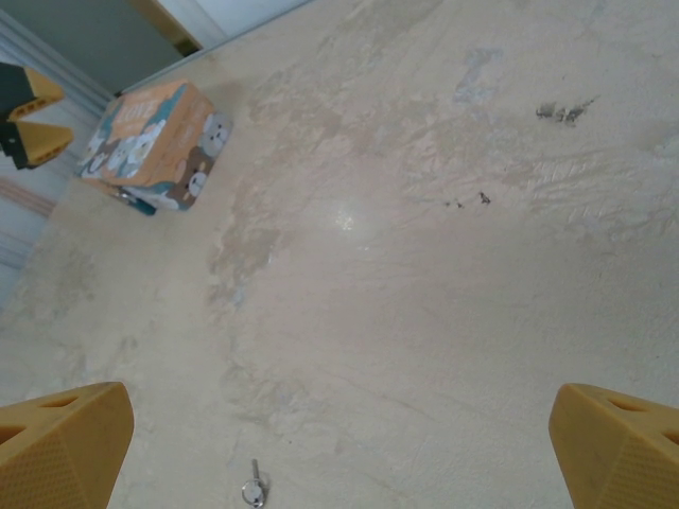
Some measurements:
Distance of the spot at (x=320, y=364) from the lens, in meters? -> roughly 0.288 meters
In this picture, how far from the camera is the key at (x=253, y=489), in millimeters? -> roughly 274 millimeters
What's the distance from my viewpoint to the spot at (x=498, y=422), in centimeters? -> roughly 21.4 centimeters
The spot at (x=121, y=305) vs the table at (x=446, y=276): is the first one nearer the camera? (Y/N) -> N
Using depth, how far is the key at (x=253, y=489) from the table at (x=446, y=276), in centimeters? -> roughly 18.9 centimeters
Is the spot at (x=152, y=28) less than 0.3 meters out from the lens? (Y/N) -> N
